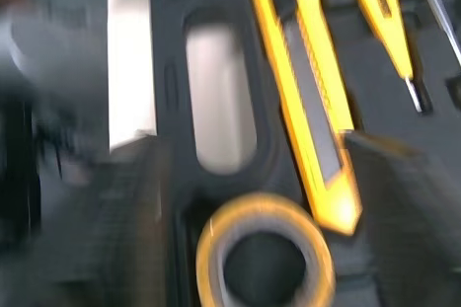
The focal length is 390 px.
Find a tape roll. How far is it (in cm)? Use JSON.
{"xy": [264, 266], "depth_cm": 14.6}
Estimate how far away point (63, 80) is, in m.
0.383
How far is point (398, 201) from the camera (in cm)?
7.0
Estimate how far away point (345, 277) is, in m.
0.147
